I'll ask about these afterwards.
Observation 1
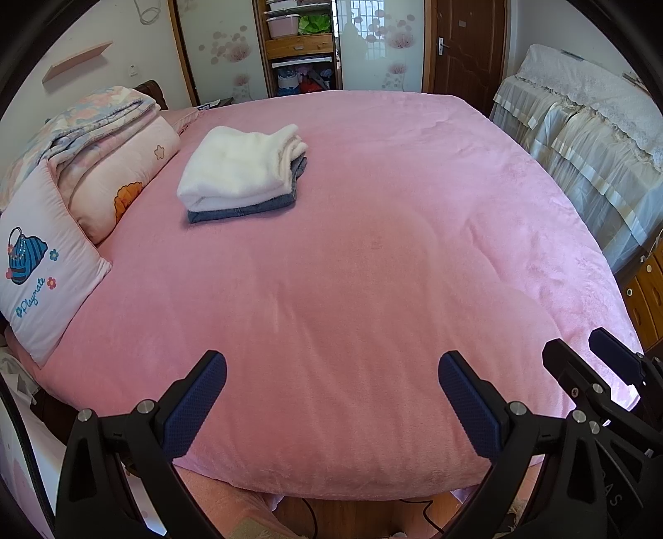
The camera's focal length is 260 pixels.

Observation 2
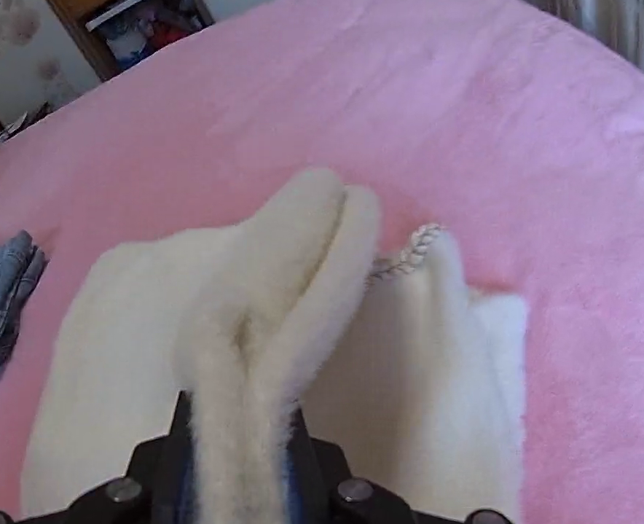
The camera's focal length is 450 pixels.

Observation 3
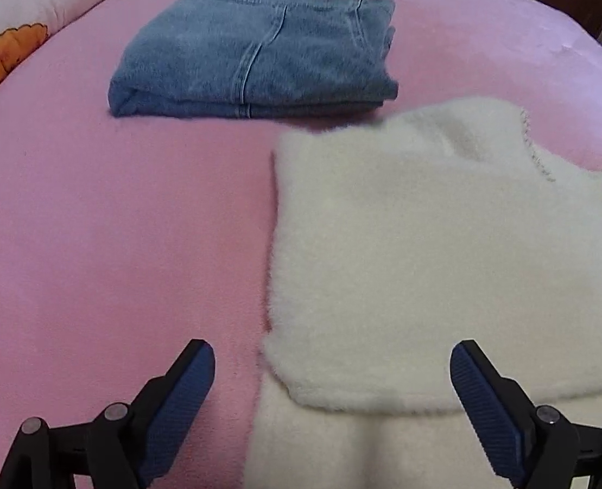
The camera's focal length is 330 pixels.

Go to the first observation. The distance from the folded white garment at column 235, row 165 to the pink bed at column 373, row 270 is 393mm.
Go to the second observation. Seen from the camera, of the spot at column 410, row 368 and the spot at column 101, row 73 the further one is the spot at column 101, row 73.
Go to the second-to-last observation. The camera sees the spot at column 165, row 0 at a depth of 2052mm.
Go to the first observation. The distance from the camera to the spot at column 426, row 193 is 527mm.
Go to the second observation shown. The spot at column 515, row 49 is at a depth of 514mm.
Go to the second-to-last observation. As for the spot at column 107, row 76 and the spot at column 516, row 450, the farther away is the spot at column 107, row 76.
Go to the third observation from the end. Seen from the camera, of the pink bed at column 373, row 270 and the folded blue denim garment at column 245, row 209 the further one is the folded blue denim garment.
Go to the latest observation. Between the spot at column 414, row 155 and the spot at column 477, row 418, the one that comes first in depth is the spot at column 477, row 418.
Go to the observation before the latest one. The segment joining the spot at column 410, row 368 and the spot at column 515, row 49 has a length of 478mm.
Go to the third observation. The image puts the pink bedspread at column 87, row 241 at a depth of 211mm.
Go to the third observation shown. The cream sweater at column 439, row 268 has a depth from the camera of 204mm.
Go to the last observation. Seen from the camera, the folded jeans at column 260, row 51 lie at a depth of 276mm.
